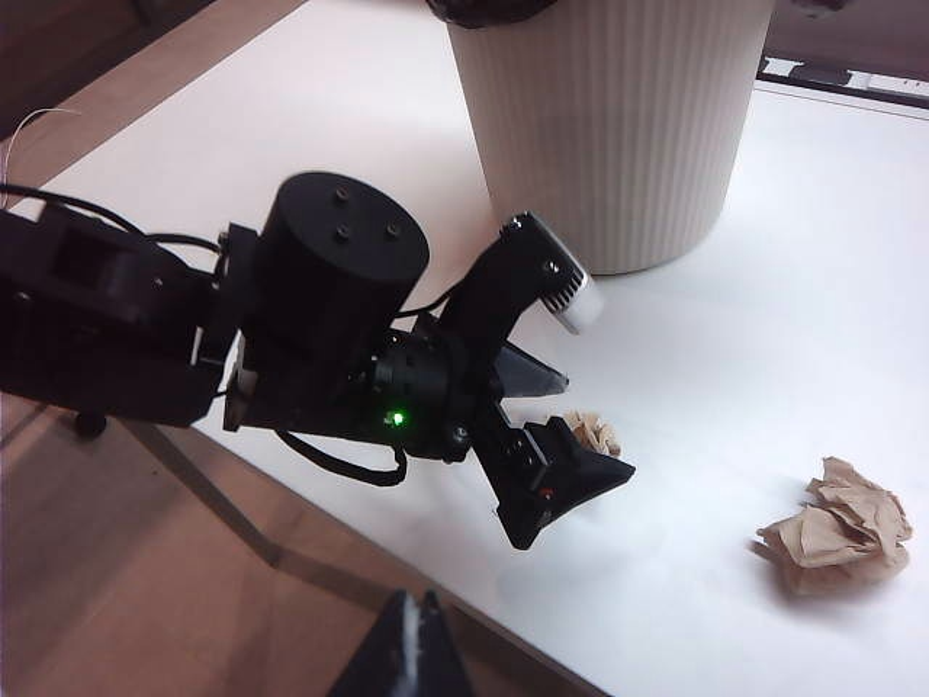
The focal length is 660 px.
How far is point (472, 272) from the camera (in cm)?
32.3
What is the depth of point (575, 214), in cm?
46.2
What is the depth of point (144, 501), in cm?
139.7
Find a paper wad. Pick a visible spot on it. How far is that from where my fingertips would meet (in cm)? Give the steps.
Where the fingertips would meet: pixel (411, 603), depth: about 9.6 cm
Paper wad: pixel (839, 545), depth: about 33.0 cm
Forward = object depth - fingertip depth = 33.0 - 9.6 = 23.4 cm
Right of the fingertips: about 19.1 cm
Down from the fingertips: about 6.2 cm
Straight-line distance = sqrt(forward^2 + right^2 + down^2) = sqrt(23.4^2 + 19.1^2 + 6.2^2) = 30.8 cm
